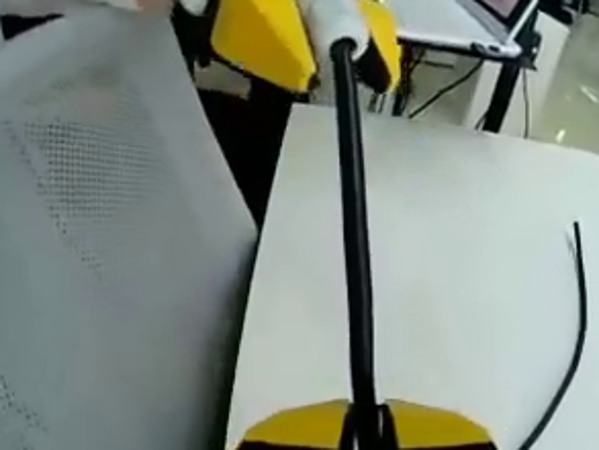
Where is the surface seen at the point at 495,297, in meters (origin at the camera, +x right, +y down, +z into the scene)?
(0.177, 0.068, 0.361)

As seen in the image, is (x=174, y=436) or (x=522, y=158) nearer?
(x=174, y=436)

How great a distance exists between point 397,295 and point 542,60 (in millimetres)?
1941

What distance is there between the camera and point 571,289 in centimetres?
37.1

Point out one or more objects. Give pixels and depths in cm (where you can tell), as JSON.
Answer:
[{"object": "gland", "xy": [330, 23], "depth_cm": 12.4}, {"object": "cable", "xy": [356, 250]}]

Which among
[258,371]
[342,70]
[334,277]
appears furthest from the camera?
[334,277]

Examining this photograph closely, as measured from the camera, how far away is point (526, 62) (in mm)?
512

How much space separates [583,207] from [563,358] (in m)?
0.27

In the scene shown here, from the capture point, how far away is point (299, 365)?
0.30m

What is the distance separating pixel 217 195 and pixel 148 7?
0.17m

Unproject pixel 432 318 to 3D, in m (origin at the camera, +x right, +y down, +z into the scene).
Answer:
(0.109, 0.079, 0.343)

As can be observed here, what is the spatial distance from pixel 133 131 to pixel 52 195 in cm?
8.3

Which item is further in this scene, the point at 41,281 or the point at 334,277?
the point at 334,277

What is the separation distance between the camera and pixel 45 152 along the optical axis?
20.8cm

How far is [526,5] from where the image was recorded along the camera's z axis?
1.466 ft

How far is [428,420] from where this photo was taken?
96mm

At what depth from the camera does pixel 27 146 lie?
0.645 ft

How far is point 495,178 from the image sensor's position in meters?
0.51
